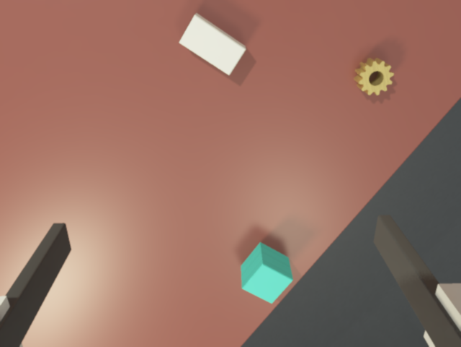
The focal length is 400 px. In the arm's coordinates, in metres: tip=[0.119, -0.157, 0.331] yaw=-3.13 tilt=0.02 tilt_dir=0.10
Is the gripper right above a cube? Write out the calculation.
Cube: at (265, 273)
Spot straight below the gripper: (227, 66)
Error right in the image ≈ 0.044 m
Error up in the image ≈ -0.249 m
Image right, in the arm's axes = (cos(yaw), sin(yaw)) = (cos(-3.13), sin(-3.13)) = (-1.000, -0.012)
Image up, in the arm's axes = (-sin(yaw), cos(yaw)) = (0.012, -1.000)
Move = error right * image right + error up * image up = 0.044 * (-1.000, -0.012) + (-0.249) * (0.012, -1.000) = (-0.047, 0.248) m
Goal = tip + move = (0.119, -0.157) + (-0.047, 0.248) = (0.072, 0.091) m
Distance to move = sqrt((-0.047)^2 + 0.248^2) = 0.252 m
Lined up (within 0.02 m)? 0.252 >= 0.02, so no
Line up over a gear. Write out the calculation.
Gear: at (378, 80)
Spot straight below the gripper: (227, 66)
Error right in the image ≈ 0.163 m
Error up in the image ≈ -0.020 m
Image right, in the arm's axes = (cos(yaw), sin(yaw)) = (cos(-3.13), sin(-3.13)) = (-1.000, -0.012)
Image up, in the arm's axes = (-sin(yaw), cos(yaw)) = (0.012, -1.000)
Move = error right * image right + error up * image up = 0.163 * (-1.000, -0.012) + (-0.020) * (0.012, -1.000) = (-0.163, 0.018) m
Goal = tip + move = (0.119, -0.157) + (-0.163, 0.018) = (-0.044, -0.139) m
Distance to move = sqrt((-0.163)^2 + 0.018^2) = 0.164 m
Lined up already (within 0.02 m)? 0.164 >= 0.02, so no
